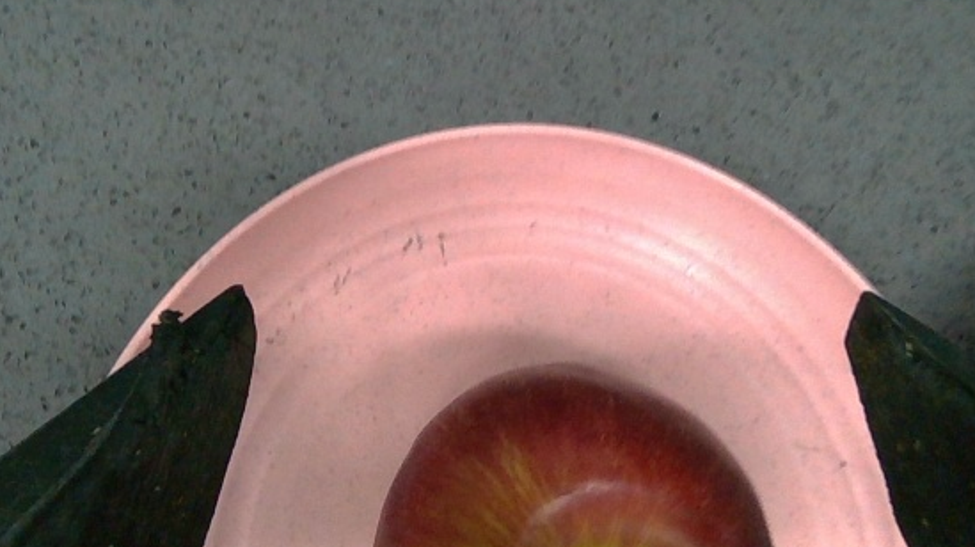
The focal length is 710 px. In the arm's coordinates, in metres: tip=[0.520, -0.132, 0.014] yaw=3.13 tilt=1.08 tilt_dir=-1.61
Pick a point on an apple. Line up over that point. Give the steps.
Apple: pixel (560, 485)
Spot straight below the gripper: (521, 384)
Gap right in the picture ≈ 0.006 m
Gap up in the picture ≈ -0.019 m
Picture right, in the arm's axes = (cos(yaw), sin(yaw)) = (cos(3.13), sin(3.13)) = (-1.000, 0.012)
Picture up, in the arm's axes = (-sin(yaw), cos(yaw)) = (-0.012, -1.000)
Move = gap right × picture right + gap up × picture up = 0.006 × (-1.000, 0.012) + (-0.019) × (-0.012, -1.000) = (-0.006, 0.019) m
Goal = tip + move = (0.520, -0.132) + (-0.006, 0.019) = (0.514, -0.113) m
Distance to move = √((-0.006)² + 0.019²) = 0.01992 m
Lined up before moving (within 0.02 m)? 0.01992 < 0.02, so yes
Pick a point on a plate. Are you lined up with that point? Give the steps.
Plate: pixel (446, 260)
Spot straight below the gripper: (521, 384)
Gap right in the picture ≈ -0.014 m
Gap up in the picture ≈ 0.050 m
Picture right, in the arm's axes = (cos(yaw), sin(yaw)) = (cos(3.13), sin(3.13)) = (-1.000, 0.012)
Picture up, in the arm's axes = (-sin(yaw), cos(yaw)) = (-0.012, -1.000)
Move = gap right × picture right + gap up × picture up = -0.014 × (-1.000, 0.012) + 0.050 × (-0.012, -1.000) = (0.013, -0.050) m
Goal = tip + move = (0.520, -0.132) + (0.013, -0.050) = (0.533, -0.182) m
Distance to move = √(0.013² + (-0.050)²) = 0.052 m
Lined up (within 0.02 m)? 0.052 ≥ 0.02, so no
